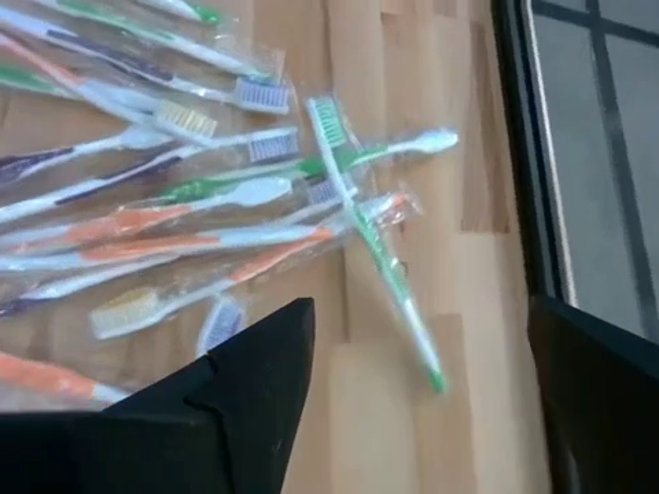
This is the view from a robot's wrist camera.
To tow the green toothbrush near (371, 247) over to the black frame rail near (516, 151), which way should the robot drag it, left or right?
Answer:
Right
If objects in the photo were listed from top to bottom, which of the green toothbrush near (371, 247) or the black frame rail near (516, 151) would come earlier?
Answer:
The black frame rail
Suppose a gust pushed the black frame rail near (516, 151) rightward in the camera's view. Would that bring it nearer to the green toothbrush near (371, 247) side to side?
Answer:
No
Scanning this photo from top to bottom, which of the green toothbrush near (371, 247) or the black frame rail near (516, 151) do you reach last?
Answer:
The green toothbrush
